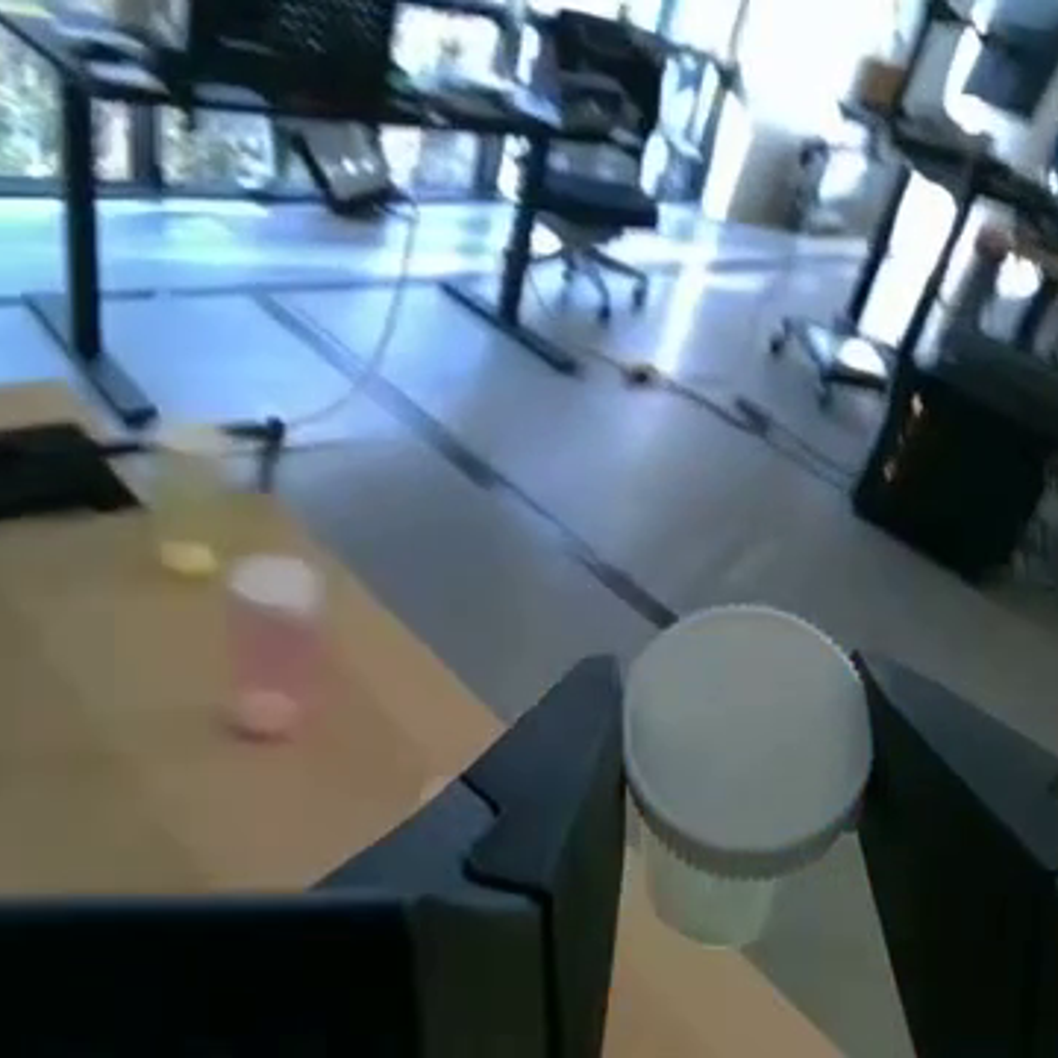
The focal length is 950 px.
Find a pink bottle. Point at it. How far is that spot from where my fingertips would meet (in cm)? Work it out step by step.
Where the fingertips would meet: pixel (744, 692), depth: about 10.9 cm
Pink bottle: pixel (274, 589), depth: about 30.0 cm
Ahead = object depth - fingertip depth = 30.0 - 10.9 = 19.1 cm
Right of the fingertips: about -13.0 cm
Down from the fingertips: about 0.0 cm
Straight-line distance = sqrt(ahead^2 + right^2 + down^2) = sqrt(19.1^2 + (-13.0)^2 + 0.0^2) = 23.1 cm
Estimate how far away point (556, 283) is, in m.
3.851
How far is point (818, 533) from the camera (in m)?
2.704
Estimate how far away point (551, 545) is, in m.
2.287
